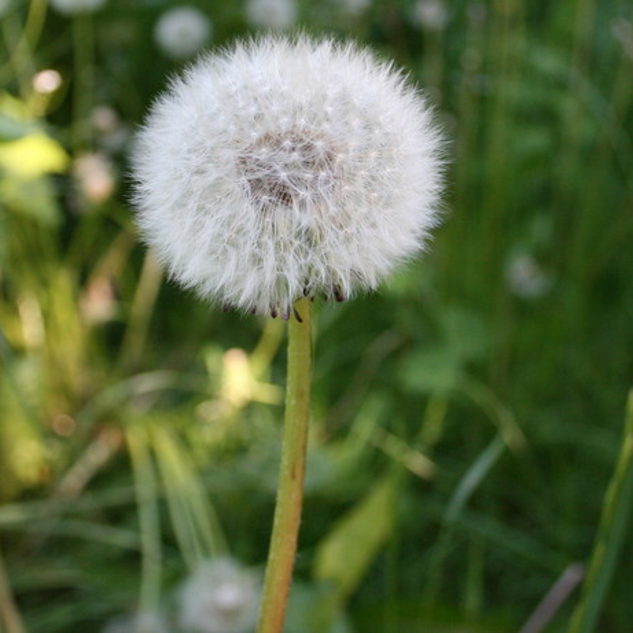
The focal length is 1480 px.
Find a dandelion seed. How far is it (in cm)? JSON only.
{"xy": [287, 172], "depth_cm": 22.3}
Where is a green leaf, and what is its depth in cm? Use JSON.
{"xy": [357, 538], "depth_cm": 33.0}
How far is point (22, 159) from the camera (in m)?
0.409
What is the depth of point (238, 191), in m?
0.225
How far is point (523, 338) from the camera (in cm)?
45.2
